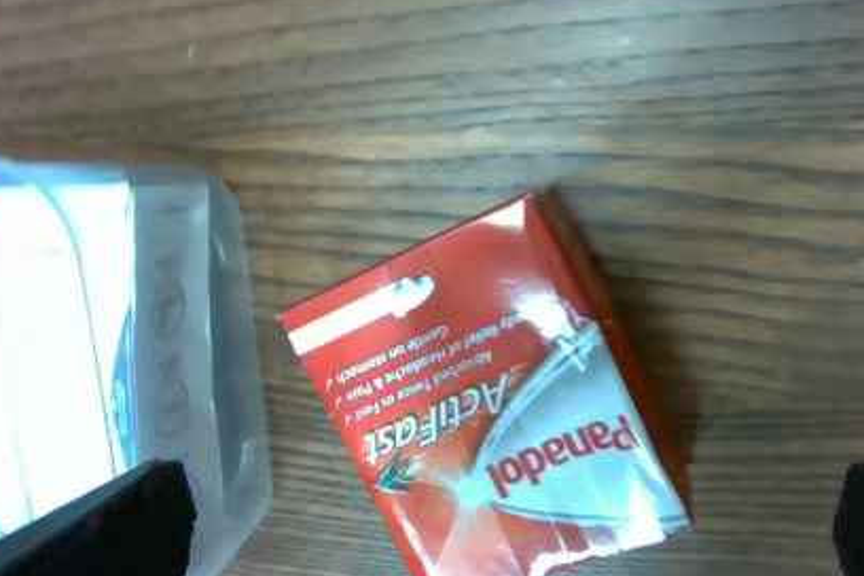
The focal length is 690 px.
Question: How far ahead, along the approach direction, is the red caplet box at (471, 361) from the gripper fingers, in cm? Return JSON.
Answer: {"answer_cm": 6.0}

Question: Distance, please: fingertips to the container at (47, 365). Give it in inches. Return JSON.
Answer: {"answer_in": 4.9}

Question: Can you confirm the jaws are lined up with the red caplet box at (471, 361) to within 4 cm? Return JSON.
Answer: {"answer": true}

